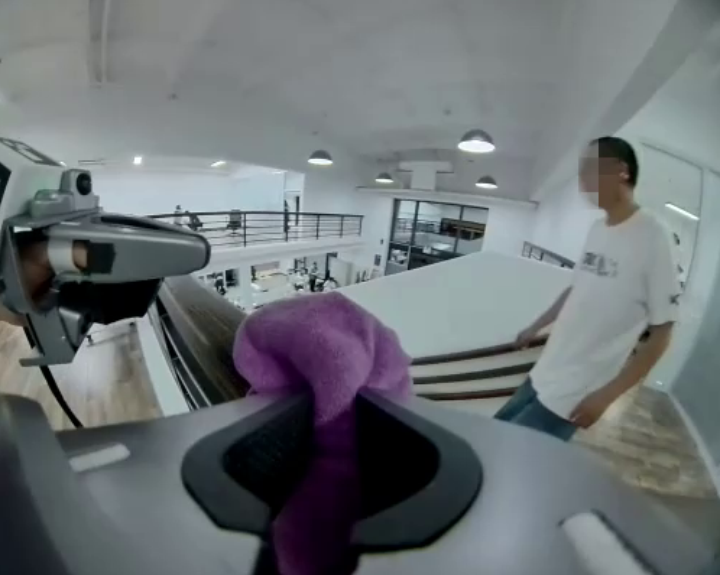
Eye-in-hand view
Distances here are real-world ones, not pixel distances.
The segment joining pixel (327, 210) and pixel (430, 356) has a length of 6.41 m.
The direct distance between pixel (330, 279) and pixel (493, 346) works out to 8.49 m.
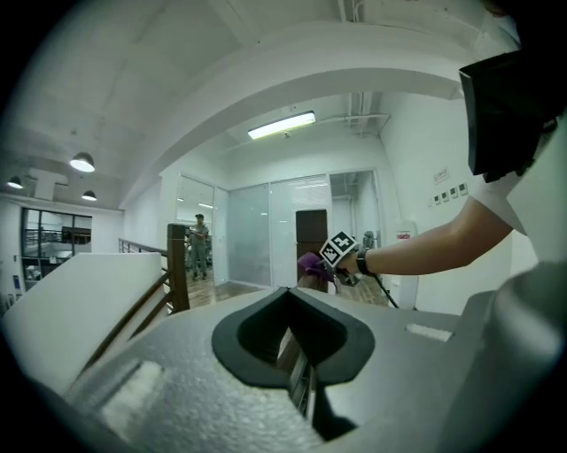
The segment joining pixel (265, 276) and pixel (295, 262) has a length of 0.79 m.
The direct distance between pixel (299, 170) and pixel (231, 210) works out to 1.93 m.
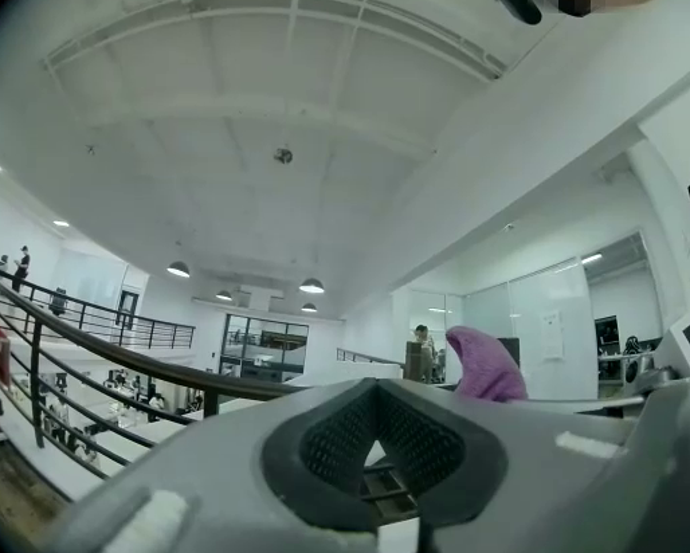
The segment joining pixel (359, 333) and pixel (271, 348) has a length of 4.09 m.
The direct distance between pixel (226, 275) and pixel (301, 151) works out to 6.51 m.
